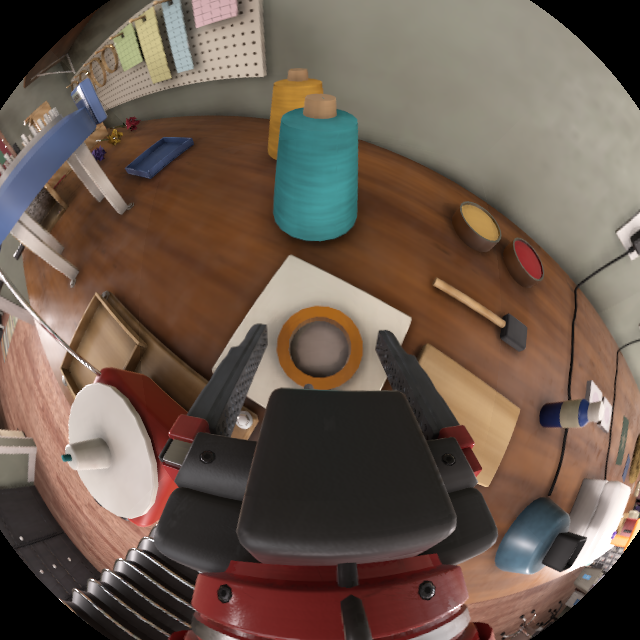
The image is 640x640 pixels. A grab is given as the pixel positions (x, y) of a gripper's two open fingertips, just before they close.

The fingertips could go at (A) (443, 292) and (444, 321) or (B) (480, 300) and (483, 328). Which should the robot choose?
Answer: B

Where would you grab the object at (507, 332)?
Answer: [[479, 324], [483, 303]]

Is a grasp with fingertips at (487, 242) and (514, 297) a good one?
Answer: No

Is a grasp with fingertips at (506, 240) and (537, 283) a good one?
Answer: Yes

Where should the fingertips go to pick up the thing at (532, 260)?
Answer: [[504, 241], [534, 289]]

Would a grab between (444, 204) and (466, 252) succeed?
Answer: No

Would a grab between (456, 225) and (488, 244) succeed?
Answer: No

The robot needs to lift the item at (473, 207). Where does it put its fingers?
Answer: [[451, 209], [494, 251]]

